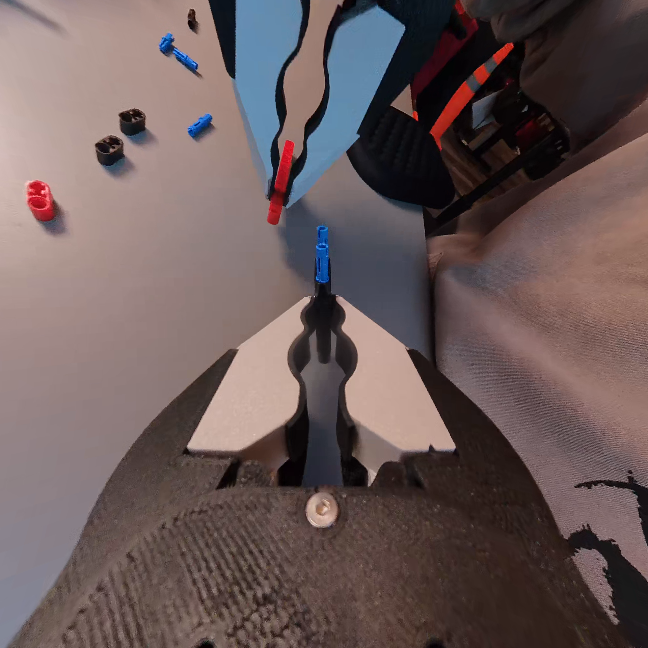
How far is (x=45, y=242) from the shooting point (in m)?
0.119

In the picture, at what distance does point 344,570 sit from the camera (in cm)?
4.3

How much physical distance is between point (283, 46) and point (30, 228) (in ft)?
0.434

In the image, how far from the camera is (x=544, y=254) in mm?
216

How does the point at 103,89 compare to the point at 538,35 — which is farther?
the point at 538,35

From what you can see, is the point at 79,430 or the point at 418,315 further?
the point at 418,315

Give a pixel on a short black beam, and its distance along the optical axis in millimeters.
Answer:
(322, 329), 135 millimeters

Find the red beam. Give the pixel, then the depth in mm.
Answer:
[282, 179], 166 mm

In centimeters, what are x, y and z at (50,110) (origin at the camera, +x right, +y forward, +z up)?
(-13.9, 13.8, 10.8)

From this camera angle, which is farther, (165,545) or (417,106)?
(417,106)

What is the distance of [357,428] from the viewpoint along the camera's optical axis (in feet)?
0.228

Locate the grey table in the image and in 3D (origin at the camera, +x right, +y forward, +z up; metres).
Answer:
(175, 315), at (-0.076, 0.138, 0.004)

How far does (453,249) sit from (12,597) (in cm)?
37.0

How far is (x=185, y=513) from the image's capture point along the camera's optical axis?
0.050 m

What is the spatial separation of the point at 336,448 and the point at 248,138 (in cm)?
18.0

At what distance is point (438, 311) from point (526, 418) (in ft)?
0.346

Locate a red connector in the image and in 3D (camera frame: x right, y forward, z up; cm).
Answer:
(39, 199), at (-12.3, 11.7, 5.4)

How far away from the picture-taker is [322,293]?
127 mm

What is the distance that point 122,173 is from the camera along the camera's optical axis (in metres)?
0.147

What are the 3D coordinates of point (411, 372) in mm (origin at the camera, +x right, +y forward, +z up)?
(28, 87, -15)

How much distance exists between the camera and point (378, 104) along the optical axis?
0.127m
